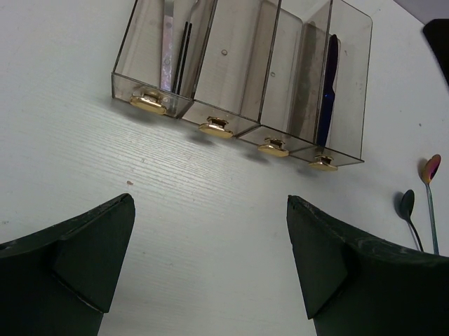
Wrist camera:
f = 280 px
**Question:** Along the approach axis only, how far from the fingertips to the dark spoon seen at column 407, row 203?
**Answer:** 6.4 inches.

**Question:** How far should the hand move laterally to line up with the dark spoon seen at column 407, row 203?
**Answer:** 12.4 inches right.

